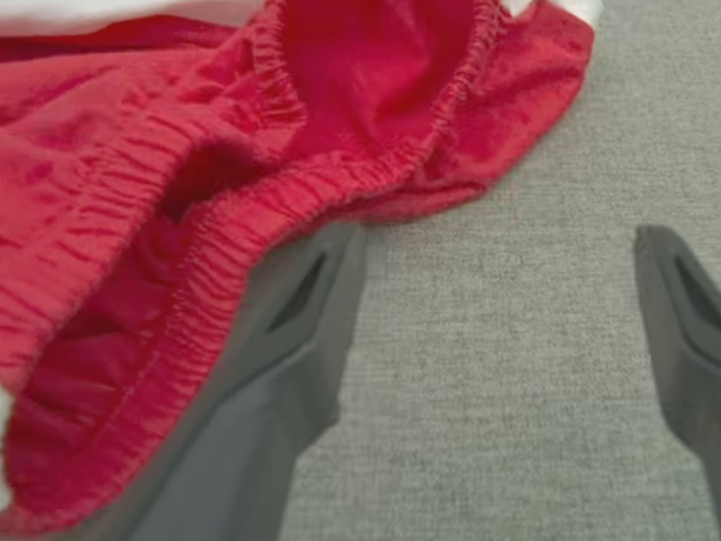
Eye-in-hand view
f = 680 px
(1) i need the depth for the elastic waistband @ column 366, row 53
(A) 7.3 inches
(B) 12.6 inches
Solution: A
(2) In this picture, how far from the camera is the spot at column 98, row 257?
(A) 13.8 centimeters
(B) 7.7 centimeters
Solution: A
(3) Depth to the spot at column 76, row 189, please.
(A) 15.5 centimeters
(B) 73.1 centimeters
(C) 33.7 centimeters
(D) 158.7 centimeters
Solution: A
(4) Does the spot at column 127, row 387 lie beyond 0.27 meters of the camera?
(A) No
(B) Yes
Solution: A
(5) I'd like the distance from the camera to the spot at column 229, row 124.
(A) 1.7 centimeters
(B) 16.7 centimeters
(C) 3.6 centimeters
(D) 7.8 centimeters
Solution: B
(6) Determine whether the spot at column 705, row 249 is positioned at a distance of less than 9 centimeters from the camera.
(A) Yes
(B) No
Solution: B
